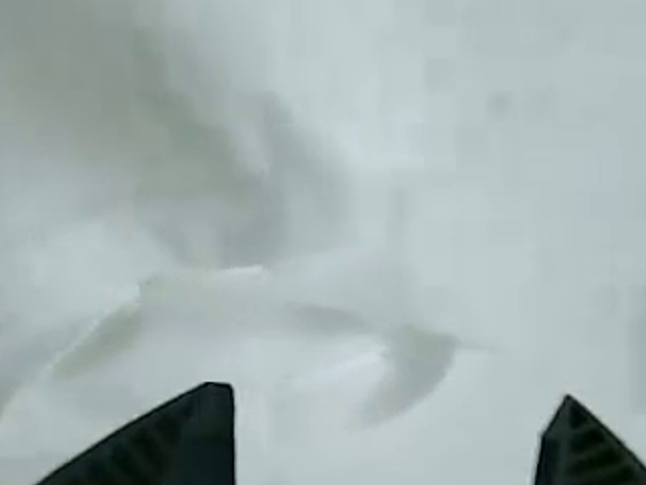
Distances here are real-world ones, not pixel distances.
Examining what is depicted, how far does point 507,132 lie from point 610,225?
0.109 feet

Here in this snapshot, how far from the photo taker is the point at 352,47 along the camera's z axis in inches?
8.19

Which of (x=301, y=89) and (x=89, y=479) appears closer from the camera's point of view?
(x=89, y=479)

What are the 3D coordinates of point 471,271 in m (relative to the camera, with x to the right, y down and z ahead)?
(0.035, 0.007, 0.214)

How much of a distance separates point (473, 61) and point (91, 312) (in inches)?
4.09

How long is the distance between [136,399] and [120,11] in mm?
87

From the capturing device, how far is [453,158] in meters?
0.21

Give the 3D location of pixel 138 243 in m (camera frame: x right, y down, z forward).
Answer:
(-0.042, 0.000, 0.204)

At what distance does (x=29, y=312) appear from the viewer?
202mm

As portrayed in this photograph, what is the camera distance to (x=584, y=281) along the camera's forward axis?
21.8 cm

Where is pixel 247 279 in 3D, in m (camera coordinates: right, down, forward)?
(-0.017, 0.009, 0.208)

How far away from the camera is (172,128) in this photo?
20.4 cm

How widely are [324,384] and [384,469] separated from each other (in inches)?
1.00

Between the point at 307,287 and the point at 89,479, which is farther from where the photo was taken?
the point at 307,287

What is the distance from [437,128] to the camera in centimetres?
21.1

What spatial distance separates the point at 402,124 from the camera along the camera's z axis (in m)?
0.21

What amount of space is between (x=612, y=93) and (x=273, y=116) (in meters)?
0.08

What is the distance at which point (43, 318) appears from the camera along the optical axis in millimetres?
202

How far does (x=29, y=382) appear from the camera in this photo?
203mm
